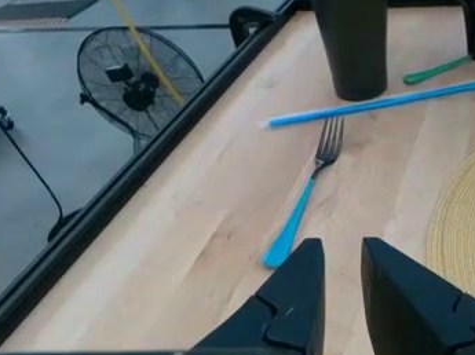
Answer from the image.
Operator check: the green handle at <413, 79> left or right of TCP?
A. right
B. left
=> A
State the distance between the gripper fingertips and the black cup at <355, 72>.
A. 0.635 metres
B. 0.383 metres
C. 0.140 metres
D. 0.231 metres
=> B
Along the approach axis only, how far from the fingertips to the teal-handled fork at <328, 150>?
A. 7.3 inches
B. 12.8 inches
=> B
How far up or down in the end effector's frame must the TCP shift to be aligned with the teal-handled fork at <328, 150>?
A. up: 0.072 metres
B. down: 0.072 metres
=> B
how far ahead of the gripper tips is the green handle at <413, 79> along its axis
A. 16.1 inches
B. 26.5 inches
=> A
